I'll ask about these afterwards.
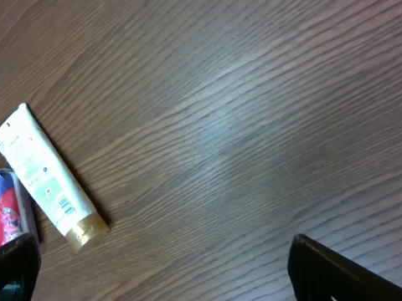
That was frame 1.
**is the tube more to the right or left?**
Left

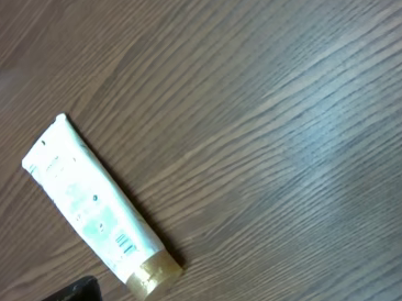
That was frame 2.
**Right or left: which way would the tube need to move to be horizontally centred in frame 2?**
Right

